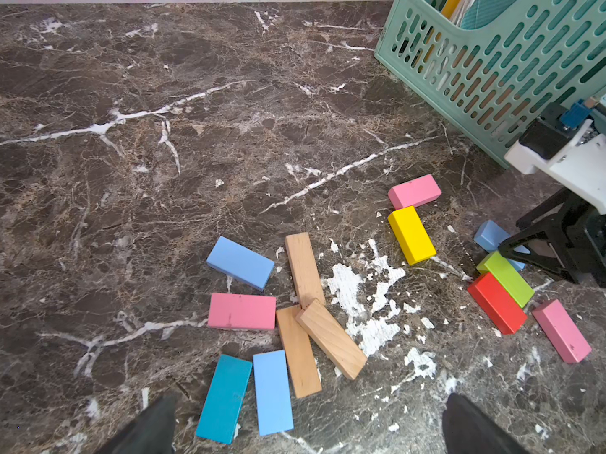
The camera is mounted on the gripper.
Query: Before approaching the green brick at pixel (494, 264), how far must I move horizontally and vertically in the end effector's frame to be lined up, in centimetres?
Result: right 21.3 cm and down 7.3 cm
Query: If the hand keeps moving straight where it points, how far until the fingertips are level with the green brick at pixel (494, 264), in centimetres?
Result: about 22.1 cm
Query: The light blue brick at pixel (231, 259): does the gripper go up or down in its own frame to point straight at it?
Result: down
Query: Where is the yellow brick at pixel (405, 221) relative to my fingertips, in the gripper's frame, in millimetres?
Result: right 109 mm, down 30 mm and forward 241 mm
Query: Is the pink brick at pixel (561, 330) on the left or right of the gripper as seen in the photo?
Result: right
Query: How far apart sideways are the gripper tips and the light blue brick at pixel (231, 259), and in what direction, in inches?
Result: left 3.1 in
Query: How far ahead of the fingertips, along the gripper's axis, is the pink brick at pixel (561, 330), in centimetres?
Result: about 18.0 cm
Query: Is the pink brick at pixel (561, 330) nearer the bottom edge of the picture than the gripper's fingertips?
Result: no
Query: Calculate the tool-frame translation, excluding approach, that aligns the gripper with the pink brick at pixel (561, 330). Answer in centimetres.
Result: right 28.1 cm and down 12.9 cm
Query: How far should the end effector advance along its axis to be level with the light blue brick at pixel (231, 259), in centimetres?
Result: about 18.2 cm
